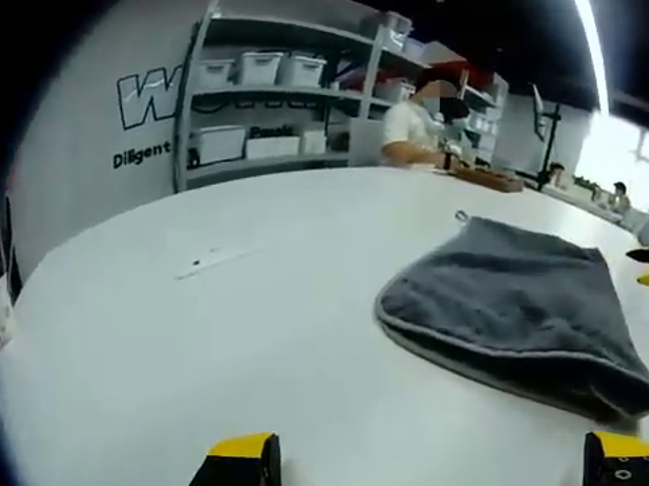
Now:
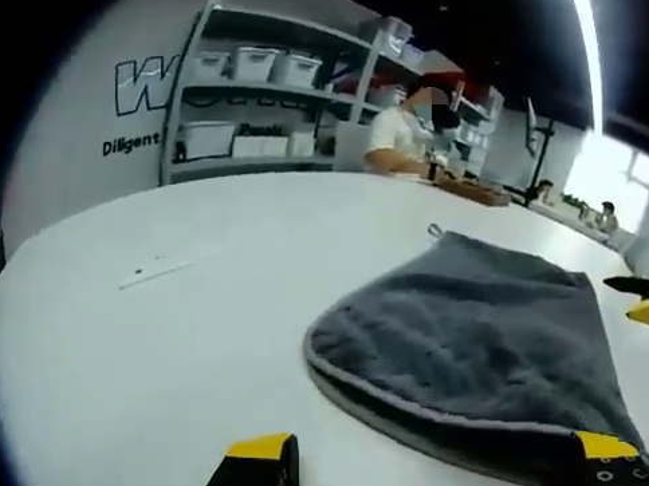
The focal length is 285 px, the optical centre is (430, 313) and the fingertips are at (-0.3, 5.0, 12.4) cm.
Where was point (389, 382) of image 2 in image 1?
[452, 330]
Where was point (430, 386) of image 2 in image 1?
[482, 334]
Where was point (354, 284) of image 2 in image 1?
[402, 263]
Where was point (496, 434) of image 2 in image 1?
[539, 362]
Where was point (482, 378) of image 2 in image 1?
[521, 327]
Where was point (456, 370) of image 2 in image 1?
[501, 322]
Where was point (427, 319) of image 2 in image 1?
[471, 286]
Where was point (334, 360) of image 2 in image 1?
[406, 318]
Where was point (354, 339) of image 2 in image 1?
[419, 301]
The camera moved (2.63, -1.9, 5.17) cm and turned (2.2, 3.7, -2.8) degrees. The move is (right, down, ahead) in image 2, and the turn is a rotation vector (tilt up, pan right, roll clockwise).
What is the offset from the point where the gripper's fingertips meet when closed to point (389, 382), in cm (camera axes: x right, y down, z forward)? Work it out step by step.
Same point in image 1: (452, 330)
Lens distortion: small
Without the rotation = (452, 330) rotated by (-2.2, -3.7, 2.8) degrees = (432, 342)
Shift in x = 432 - 389 = 43 px
Pixels from centre = 432 - 430 = 2 px
Depth = (focal length * move right - pixels from centre * move ahead) / shift = (285 * 2.63 - 2 * 5.17) / 43 = (749.55 - 10.34) / 43 = 739.21 / 43 = 17.2 cm
Right of the camera = (x - centre x) * depth / focal length = (389 - 430) * 17.2 / 285 = -2.5 cm
Down from the camera = (y - centre y) * depth / focal length = (382 - 313) * 17.2 / 285 = 4.2 cm
From the fingertips = (right, down, depth) - fingertips = (-2.5, 4.2, 17.2) - (-0.3, 5.0, 12.4) = (-2.2, -0.8, 4.8) cm
Would closing now pinch that exact spot? no
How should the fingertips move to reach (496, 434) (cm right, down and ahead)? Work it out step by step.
Same point in image 1: (539, 362)
Lens distortion: too large to triangulate
Depth: about 14.0 cm
Right of the camera: about 3.5 cm
Down from the camera: about 6.5 cm
From the fingertips = (right, down, depth) - fingertips = (3.5, 6.5, 14.0) - (-0.3, 5.0, 12.4) = (3.8, 1.5, 1.6) cm
Would closing now pinch that exact spot? no
